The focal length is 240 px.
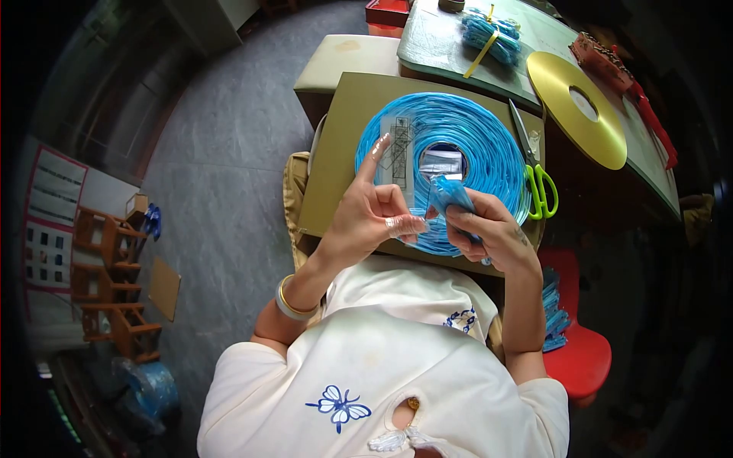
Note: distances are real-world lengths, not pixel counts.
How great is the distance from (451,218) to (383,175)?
0.17 metres

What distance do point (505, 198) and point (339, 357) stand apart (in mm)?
342

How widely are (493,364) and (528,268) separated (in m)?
0.11

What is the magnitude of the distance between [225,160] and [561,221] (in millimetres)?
1802

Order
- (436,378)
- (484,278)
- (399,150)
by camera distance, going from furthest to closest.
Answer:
(484,278) → (399,150) → (436,378)

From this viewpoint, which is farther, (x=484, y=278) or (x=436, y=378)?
(x=484, y=278)

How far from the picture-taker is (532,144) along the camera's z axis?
0.38 meters

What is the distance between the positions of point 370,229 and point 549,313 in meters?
0.59

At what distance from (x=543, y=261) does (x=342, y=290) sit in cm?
99.8

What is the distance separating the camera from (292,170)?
0.42 meters

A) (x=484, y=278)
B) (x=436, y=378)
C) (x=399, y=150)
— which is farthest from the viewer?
(x=484, y=278)

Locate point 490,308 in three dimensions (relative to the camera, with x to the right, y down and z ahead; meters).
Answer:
(0.212, 0.129, 0.364)

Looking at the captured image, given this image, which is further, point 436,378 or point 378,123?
point 378,123

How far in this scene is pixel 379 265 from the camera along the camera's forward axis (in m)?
0.40

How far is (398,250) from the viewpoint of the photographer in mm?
403

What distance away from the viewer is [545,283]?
53.4cm

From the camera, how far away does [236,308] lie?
949 millimetres

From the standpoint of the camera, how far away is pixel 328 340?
21.9cm

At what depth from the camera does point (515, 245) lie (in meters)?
0.19

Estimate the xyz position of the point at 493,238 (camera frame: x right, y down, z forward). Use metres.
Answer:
(0.114, 0.003, 0.199)

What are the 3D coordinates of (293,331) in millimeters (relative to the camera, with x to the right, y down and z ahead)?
(-106, 130, 287)

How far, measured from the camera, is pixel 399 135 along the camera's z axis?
14.04 inches
